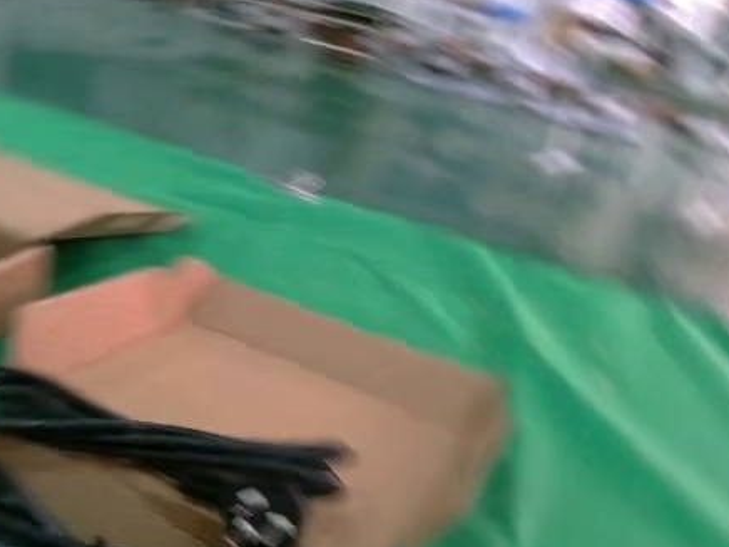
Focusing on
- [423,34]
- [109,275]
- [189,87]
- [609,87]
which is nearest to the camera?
[109,275]

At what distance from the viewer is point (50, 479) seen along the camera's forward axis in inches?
12.13

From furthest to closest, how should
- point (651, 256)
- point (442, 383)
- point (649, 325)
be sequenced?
point (651, 256)
point (649, 325)
point (442, 383)

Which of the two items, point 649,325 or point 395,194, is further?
point 395,194

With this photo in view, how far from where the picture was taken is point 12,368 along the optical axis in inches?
13.23

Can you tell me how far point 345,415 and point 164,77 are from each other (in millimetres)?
3814

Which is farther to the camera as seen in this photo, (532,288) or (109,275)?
(532,288)

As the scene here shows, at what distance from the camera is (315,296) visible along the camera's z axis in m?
0.569

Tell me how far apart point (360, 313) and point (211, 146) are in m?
2.569

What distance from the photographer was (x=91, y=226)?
0.488 meters

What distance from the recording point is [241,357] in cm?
45.5

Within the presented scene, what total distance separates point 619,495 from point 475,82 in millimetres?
4413

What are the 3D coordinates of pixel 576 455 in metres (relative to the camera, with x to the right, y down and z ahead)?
(0.144, 0.125, 0.455)

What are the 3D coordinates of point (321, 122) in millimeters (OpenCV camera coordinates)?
(-233, -797, 3537)

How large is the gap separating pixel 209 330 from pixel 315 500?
0.639 ft

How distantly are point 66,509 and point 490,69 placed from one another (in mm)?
4571

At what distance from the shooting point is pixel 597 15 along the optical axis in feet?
13.979

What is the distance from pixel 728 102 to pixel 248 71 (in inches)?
114.62

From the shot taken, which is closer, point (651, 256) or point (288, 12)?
point (651, 256)

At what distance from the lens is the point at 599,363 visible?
1.885 ft

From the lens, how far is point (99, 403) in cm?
32.8

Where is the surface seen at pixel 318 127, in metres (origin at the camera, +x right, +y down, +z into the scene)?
(-0.245, -0.752, 3.447)

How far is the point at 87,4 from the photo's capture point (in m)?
4.922
